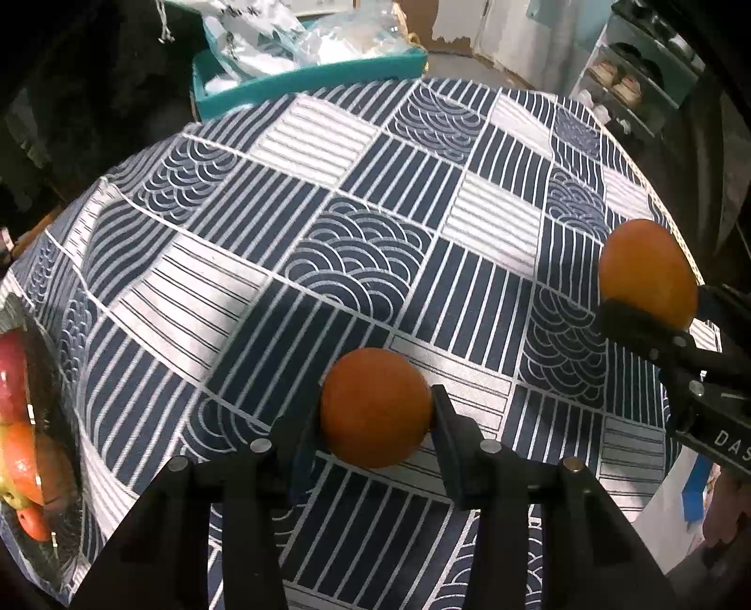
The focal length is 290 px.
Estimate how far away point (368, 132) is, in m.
0.190
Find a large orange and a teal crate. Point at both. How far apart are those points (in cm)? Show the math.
Large orange: at (376, 403), depth ~ 9.0 cm
Teal crate: at (217, 102), depth ~ 24.7 cm
Offset across the image ~ 35.6 cm
Depth offset = 24.7 - 9.0 = 15.7 cm
Distance = sqrt(offset across the image**2 + depth offset**2) = sqrt(35.6**2 + 15.7**2) = 38.9 cm
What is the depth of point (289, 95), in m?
0.178
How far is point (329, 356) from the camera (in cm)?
14.1
